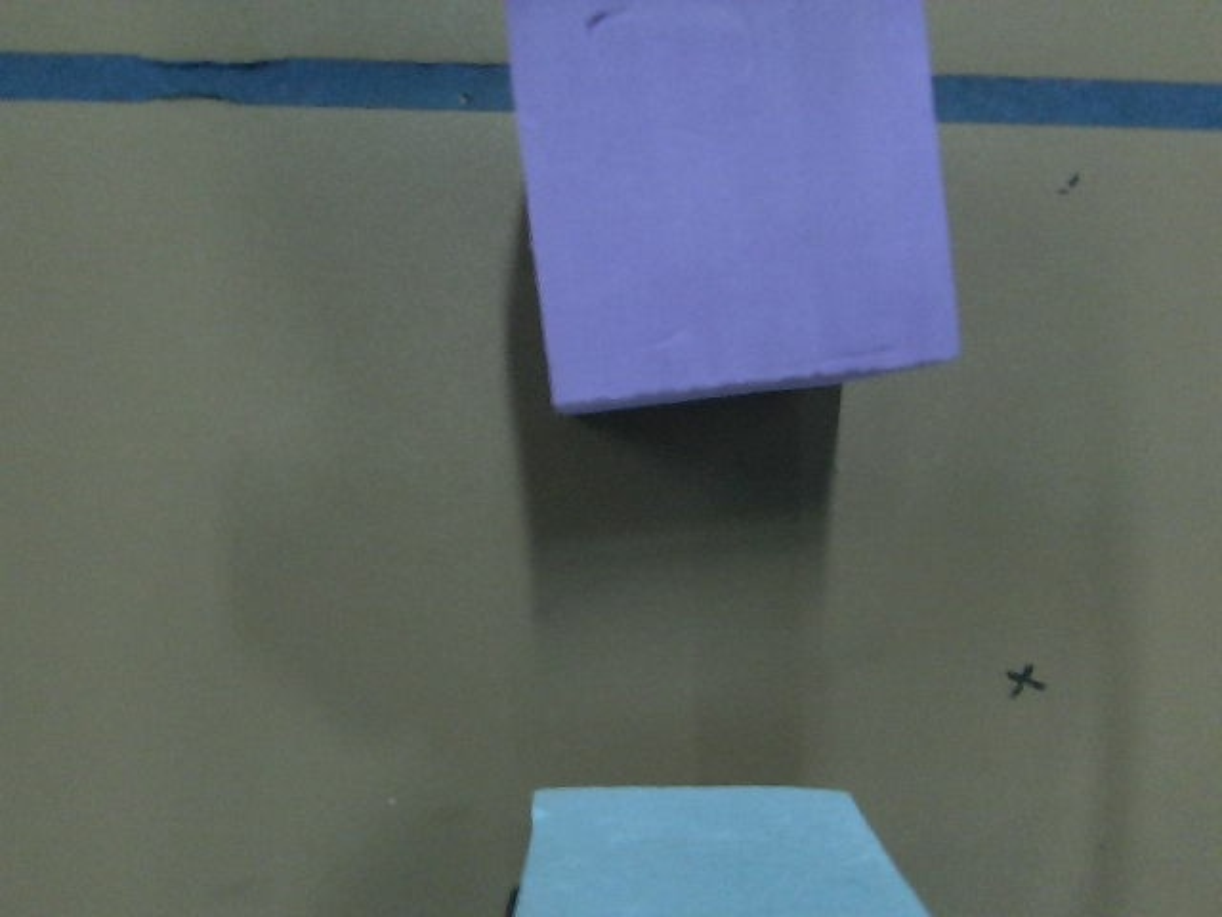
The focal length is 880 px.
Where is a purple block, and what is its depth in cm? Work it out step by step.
Position in the image: (732, 153)
Edges: (529, 208), (939, 162)
Size in the image = sqrt((939 - 529)^2 + (208 - 162)^2) = 413 px
Actual size: about 5.9 cm
Depth = focal length * actual size / size in the image = 880 * 5.9 / 413 = 12.6 cm
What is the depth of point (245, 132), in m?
0.18
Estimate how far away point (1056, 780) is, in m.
0.19
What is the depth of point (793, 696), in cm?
18.9
